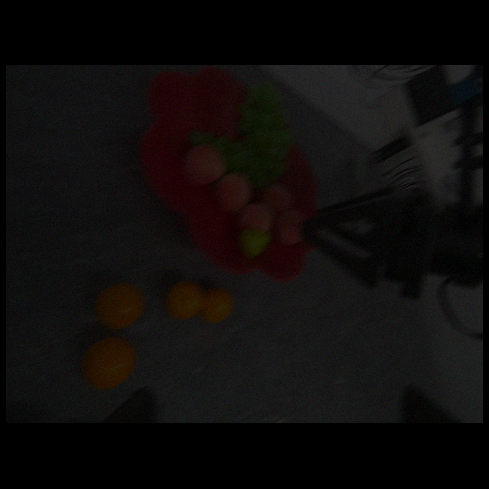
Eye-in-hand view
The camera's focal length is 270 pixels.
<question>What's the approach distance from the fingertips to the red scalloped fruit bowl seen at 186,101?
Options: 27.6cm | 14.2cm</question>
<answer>27.6cm</answer>
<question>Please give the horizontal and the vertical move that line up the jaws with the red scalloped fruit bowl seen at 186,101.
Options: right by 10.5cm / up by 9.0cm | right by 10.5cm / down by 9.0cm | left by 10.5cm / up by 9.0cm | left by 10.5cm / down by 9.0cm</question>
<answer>left by 10.5cm / up by 9.0cm</answer>
